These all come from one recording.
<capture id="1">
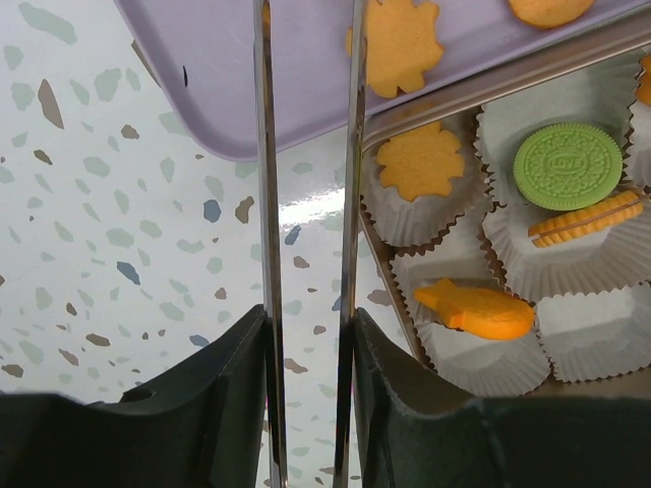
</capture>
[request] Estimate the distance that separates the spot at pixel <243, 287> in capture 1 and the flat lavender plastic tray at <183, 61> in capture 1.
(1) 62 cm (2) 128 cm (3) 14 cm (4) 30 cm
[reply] 3
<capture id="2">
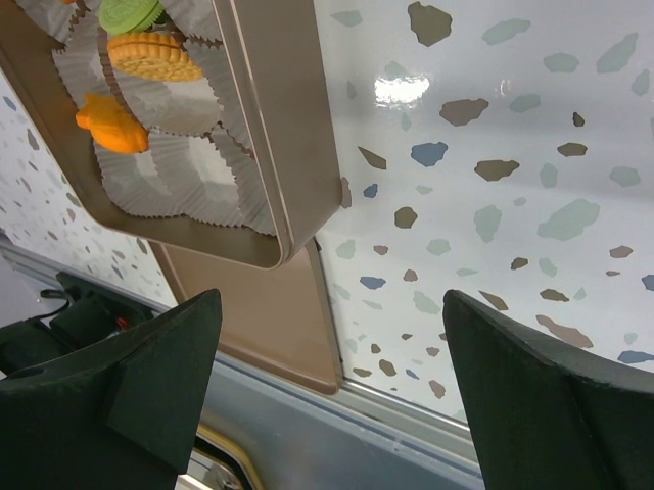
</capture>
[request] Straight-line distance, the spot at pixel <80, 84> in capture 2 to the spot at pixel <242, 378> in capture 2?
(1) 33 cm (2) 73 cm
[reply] 1
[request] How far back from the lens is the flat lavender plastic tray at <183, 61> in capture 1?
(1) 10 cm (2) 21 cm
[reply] 2
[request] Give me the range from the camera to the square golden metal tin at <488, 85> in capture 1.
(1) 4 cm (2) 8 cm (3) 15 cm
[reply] 3
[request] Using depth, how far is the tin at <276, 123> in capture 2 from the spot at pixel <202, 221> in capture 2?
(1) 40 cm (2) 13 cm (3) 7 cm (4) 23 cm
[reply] 2
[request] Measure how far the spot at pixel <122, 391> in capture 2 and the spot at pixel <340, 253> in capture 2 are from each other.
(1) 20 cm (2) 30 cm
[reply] 1
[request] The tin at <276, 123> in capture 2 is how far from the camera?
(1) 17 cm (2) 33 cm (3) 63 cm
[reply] 1
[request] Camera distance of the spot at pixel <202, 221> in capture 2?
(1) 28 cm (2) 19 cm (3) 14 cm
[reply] 1
